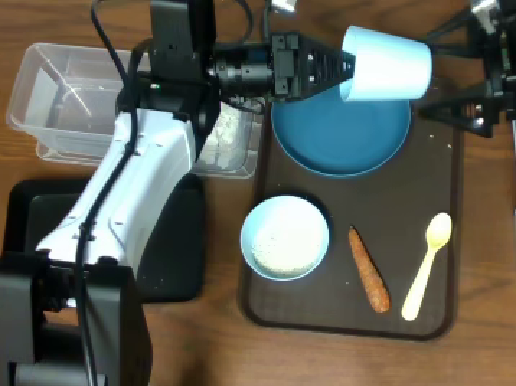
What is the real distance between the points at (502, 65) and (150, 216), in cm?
36.3
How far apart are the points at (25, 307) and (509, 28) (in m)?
0.516
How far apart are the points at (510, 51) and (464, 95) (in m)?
0.068
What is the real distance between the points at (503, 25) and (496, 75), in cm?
8.2
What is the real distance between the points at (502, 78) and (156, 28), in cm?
33.1
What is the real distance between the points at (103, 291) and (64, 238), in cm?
6.1
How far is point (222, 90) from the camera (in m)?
0.670
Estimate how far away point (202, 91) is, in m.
0.616
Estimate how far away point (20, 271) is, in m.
0.443
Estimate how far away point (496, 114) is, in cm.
64.9
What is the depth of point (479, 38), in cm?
72.7
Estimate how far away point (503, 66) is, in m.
0.643
